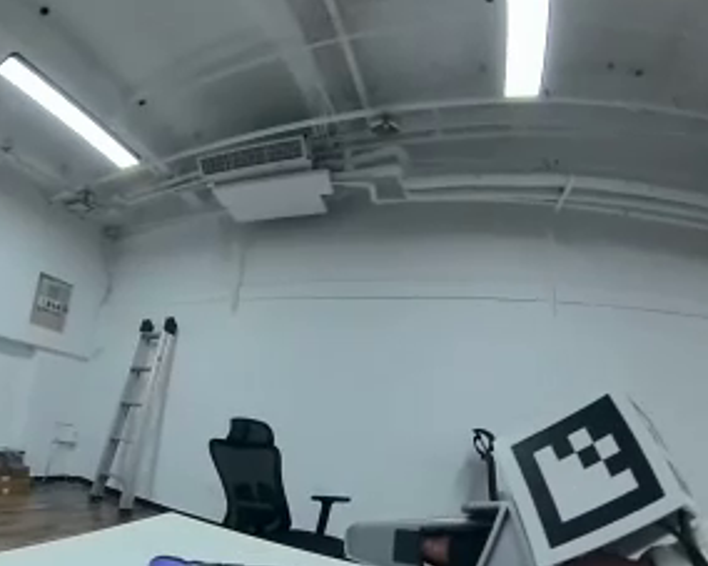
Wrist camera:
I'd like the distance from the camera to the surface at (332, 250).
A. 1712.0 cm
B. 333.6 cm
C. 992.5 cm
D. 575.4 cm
B

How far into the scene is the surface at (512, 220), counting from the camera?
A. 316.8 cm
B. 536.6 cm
A

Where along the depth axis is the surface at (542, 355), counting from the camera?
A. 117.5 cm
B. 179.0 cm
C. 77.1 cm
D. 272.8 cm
D

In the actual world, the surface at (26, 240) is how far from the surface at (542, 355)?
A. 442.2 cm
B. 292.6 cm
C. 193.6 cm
A

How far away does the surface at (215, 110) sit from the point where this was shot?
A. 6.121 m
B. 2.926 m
B

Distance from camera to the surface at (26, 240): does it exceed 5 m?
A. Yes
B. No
B

